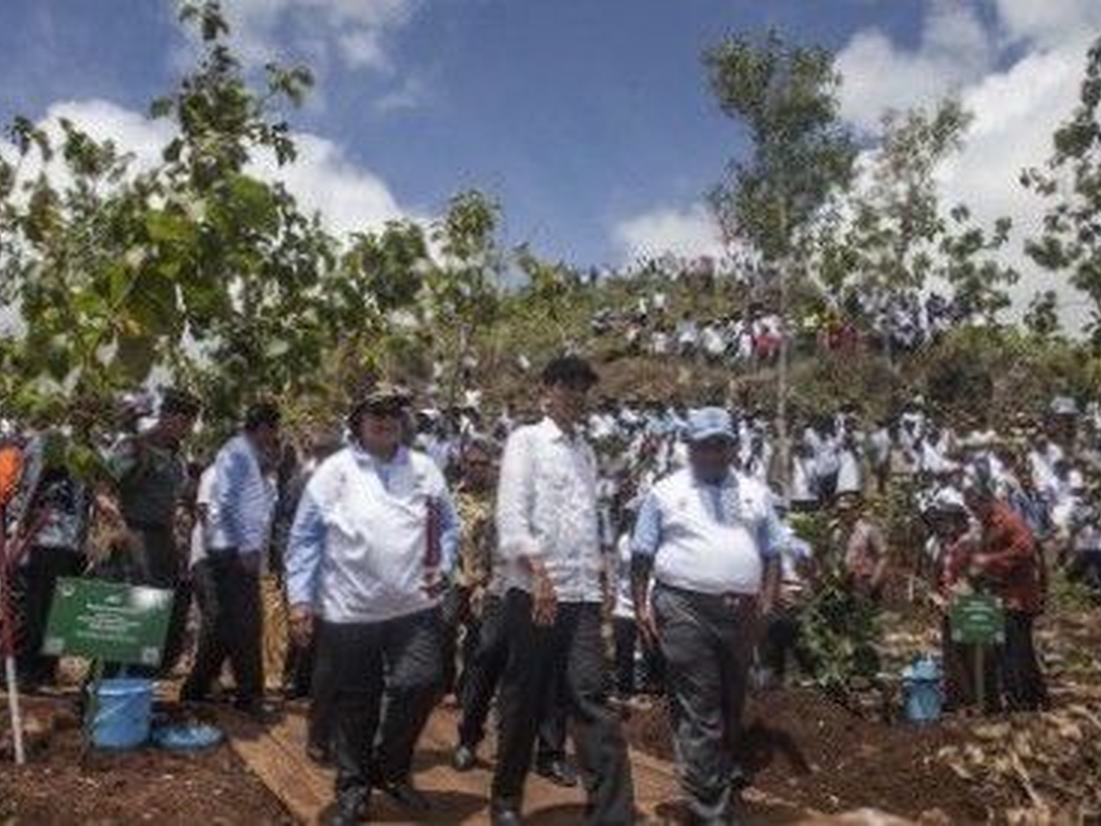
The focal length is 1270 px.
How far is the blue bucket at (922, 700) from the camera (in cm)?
762.9
